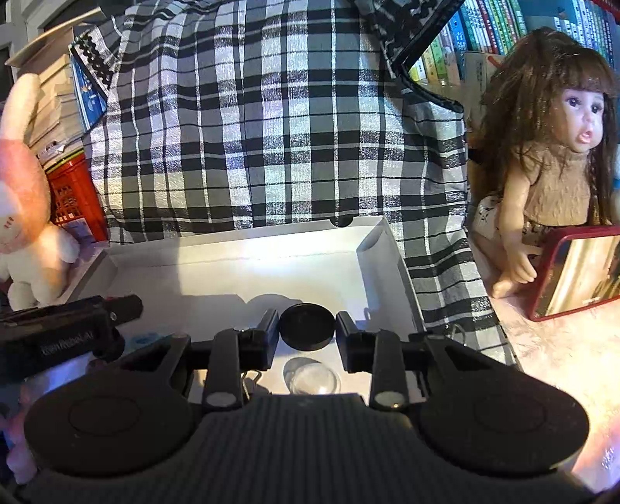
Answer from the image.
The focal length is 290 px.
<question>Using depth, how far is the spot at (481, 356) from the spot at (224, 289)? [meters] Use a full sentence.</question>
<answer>The 3D distance between the spot at (481, 356) and the spot at (224, 289) comes to 0.21 metres.</answer>
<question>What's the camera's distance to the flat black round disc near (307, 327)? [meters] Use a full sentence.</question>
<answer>As far as I can tell, the flat black round disc near (307, 327) is 0.14 metres from the camera.</answer>
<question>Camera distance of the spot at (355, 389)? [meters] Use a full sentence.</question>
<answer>The distance from the camera to the spot at (355, 389) is 0.16 metres.</answer>
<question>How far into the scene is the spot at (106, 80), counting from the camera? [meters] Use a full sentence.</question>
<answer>The spot at (106, 80) lies at roughly 0.23 metres from the camera.</answer>
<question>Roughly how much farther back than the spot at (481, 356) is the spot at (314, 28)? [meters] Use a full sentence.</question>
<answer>The extra depth of the spot at (314, 28) over the spot at (481, 356) is 0.13 metres.</answer>
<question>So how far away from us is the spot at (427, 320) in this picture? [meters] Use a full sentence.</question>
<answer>The depth of the spot at (427, 320) is 0.20 metres.</answer>
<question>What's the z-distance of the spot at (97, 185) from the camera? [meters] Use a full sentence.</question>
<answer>The distance between the camera and the spot at (97, 185) comes out to 0.26 metres.</answer>
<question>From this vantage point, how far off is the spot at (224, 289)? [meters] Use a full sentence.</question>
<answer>The spot at (224, 289) appears at a camera distance of 0.24 metres.</answer>
